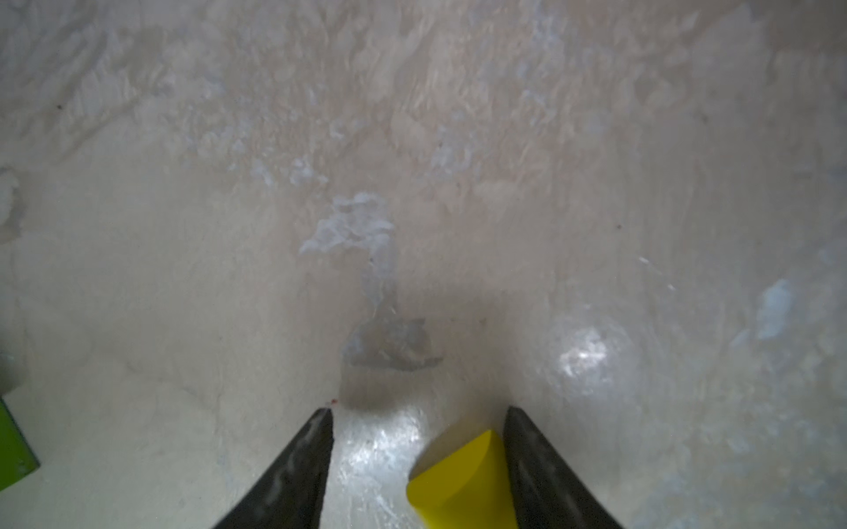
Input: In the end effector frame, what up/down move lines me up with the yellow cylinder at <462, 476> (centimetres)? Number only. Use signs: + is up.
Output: -0.7
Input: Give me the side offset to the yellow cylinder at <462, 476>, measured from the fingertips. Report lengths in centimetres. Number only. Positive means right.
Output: 1.4
